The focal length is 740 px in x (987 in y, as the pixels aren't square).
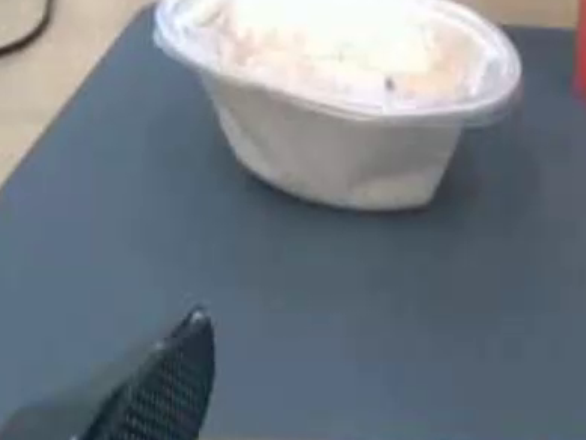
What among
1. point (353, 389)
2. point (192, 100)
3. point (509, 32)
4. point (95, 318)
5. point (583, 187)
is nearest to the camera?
point (353, 389)

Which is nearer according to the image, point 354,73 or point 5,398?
point 5,398

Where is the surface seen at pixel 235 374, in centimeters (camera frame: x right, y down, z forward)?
(-2.3, 5.0, 32.7)

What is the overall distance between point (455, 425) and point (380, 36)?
9.01 inches

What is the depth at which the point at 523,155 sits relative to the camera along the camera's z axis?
0.45 metres

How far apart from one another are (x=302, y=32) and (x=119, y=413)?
0.40 meters

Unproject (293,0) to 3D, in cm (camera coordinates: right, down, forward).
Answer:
(0.2, -10.6, 48.2)

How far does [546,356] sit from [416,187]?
4.24 inches

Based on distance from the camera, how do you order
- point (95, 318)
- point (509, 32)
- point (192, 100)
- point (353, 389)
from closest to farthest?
point (353, 389) < point (95, 318) < point (192, 100) < point (509, 32)

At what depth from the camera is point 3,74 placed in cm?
56.8

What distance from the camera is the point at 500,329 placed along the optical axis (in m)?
0.34

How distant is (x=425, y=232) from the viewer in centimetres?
39.7

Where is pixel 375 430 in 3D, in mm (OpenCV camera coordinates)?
(34, 65, 297)

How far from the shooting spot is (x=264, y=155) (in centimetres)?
41.4

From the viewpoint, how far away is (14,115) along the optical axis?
52.1cm

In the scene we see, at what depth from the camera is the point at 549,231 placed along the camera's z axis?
0.39 m

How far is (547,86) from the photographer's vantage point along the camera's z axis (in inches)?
20.65

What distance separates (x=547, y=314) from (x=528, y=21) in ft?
1.12

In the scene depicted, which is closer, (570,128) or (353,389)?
(353,389)

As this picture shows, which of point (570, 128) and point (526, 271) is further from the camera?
point (570, 128)

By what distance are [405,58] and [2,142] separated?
0.25m

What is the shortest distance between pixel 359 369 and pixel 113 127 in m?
0.24

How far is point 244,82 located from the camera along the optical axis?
0.37 metres
